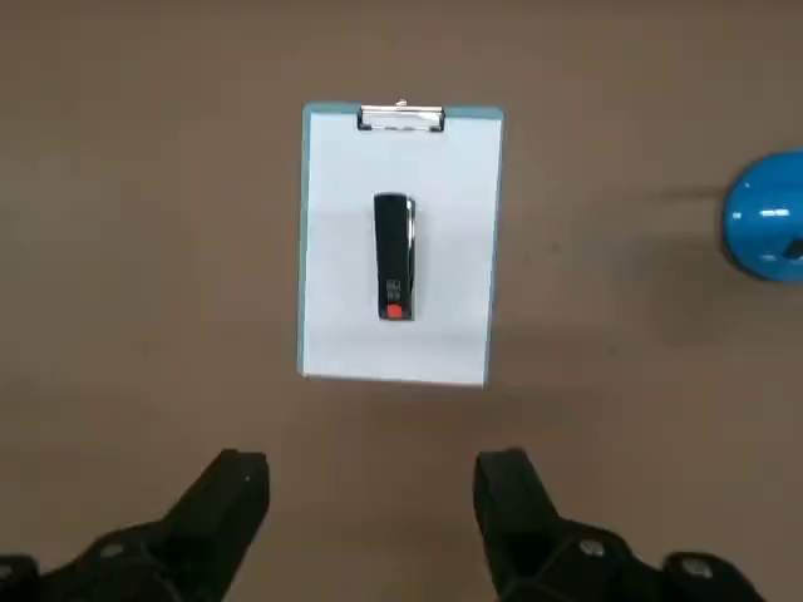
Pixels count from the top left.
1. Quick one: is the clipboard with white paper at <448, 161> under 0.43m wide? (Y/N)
Y.
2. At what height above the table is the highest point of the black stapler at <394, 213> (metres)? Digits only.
0.070
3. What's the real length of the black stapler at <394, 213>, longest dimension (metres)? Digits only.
0.127
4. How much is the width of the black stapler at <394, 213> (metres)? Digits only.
0.036
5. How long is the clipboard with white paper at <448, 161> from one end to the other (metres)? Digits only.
0.309
